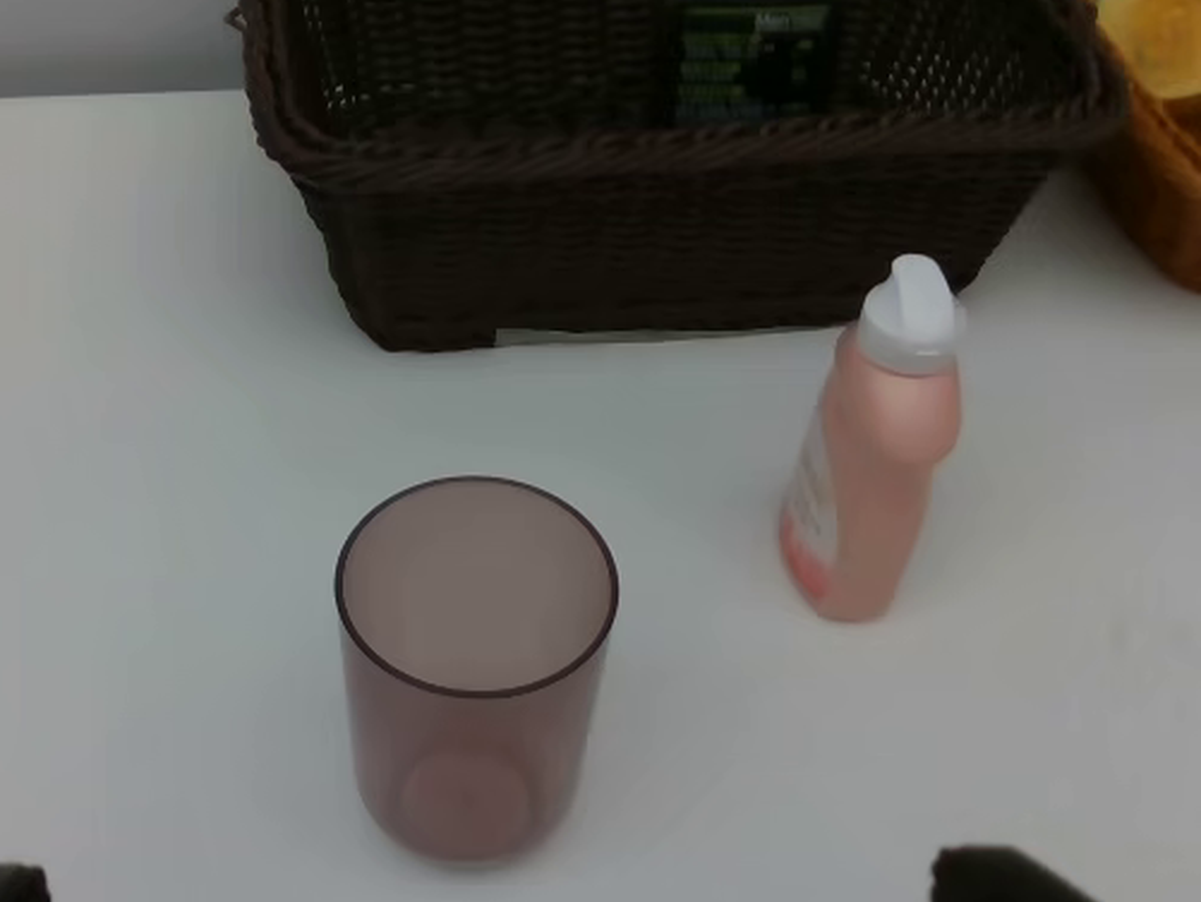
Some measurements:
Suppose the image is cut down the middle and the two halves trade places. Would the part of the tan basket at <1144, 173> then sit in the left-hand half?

Yes

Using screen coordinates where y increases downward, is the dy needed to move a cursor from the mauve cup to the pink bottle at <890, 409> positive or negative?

Negative

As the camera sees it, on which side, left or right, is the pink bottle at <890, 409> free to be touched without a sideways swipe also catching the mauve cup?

Right

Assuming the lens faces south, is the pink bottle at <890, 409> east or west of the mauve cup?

West

